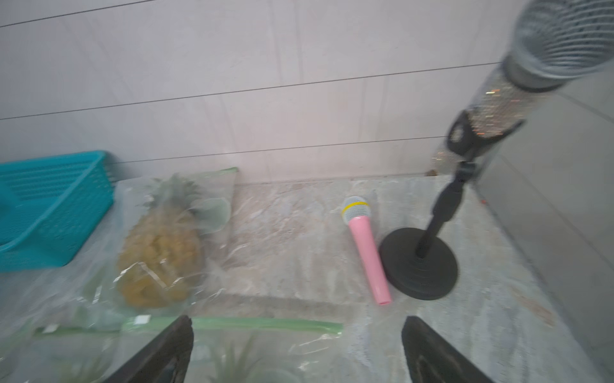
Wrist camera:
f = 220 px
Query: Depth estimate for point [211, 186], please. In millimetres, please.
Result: Approximately 511 mm
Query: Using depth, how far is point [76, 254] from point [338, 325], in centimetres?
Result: Approximately 54.2 cm
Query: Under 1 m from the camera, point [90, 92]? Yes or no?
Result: Yes
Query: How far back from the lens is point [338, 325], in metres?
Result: Approximately 0.304 m
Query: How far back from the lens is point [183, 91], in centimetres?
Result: Approximately 39.3 cm
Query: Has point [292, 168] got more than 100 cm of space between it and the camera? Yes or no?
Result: No
